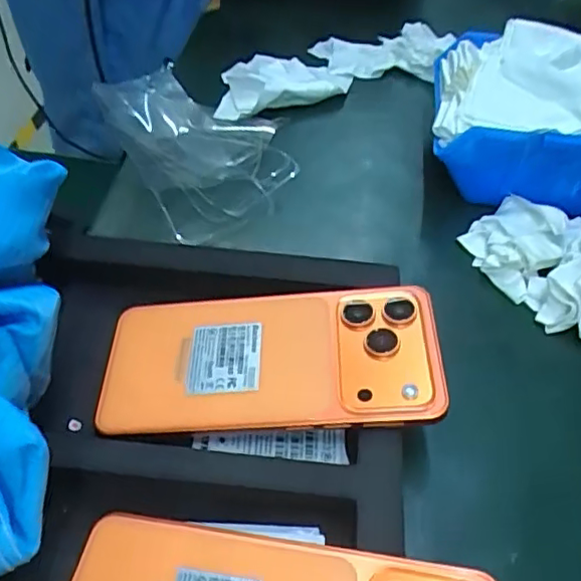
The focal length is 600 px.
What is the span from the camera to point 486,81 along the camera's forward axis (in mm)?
393

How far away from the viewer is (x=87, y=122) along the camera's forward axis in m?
0.81

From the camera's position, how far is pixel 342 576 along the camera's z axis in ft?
0.74

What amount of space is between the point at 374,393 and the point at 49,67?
0.72m

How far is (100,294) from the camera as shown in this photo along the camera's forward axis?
1.083 ft

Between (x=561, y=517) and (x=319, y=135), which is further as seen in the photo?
(x=319, y=135)

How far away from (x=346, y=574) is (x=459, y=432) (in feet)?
0.36

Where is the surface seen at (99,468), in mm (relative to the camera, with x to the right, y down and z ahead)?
(-82, 77, 257)

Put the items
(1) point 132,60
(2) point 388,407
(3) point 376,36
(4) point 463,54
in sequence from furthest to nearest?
1. (1) point 132,60
2. (3) point 376,36
3. (4) point 463,54
4. (2) point 388,407

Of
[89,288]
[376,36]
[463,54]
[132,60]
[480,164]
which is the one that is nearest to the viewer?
[89,288]

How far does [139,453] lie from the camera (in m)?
0.26

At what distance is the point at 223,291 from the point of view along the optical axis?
0.32m

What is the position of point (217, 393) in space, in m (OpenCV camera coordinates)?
(-0.034, 0.049, 0.282)

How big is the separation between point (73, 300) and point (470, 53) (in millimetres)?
309

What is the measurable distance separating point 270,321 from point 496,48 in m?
0.26

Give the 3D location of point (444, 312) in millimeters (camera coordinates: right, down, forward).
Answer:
(92, 13, 354)

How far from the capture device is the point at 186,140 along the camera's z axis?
44.4 centimetres

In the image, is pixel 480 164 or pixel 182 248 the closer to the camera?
pixel 182 248

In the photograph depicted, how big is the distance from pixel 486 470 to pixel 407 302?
0.09 meters

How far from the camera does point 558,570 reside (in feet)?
0.85

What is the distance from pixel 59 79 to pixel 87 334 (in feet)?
1.92

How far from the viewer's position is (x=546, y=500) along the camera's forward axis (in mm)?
279

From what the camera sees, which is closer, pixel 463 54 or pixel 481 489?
pixel 481 489
